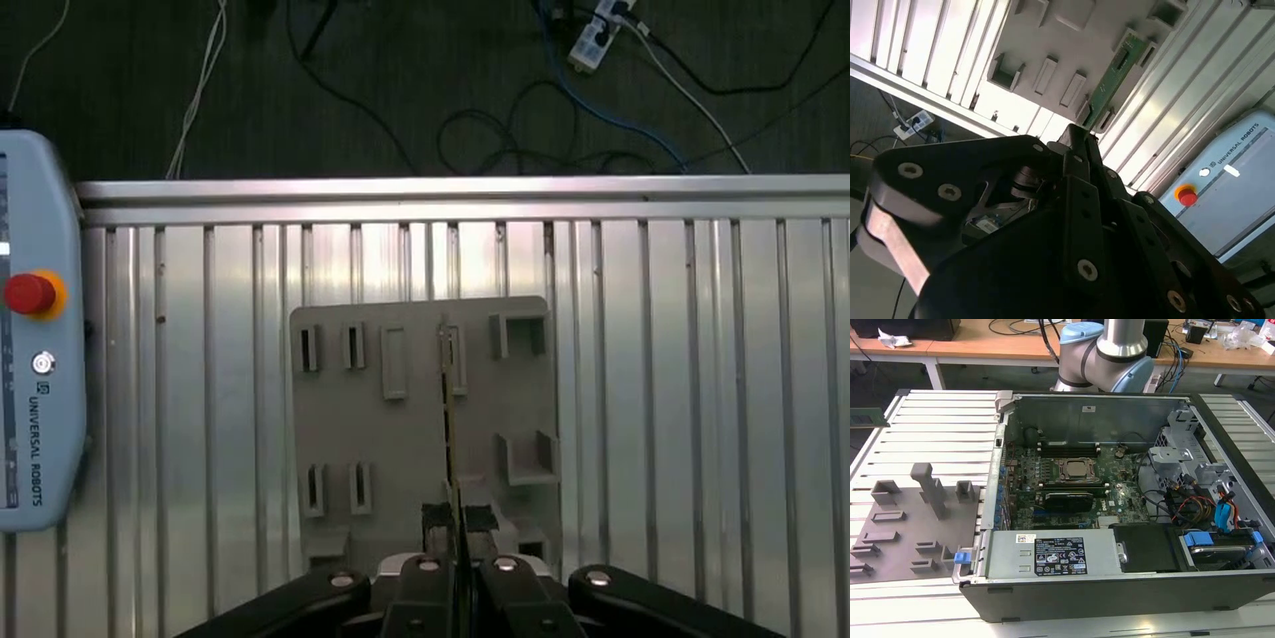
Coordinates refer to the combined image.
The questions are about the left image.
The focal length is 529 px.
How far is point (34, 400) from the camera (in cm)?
38.0
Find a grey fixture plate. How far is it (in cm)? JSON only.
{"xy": [414, 454], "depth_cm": 41.8}
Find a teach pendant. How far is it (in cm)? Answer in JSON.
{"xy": [39, 386], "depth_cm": 38.0}
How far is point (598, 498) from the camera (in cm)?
42.9
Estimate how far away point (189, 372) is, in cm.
42.3
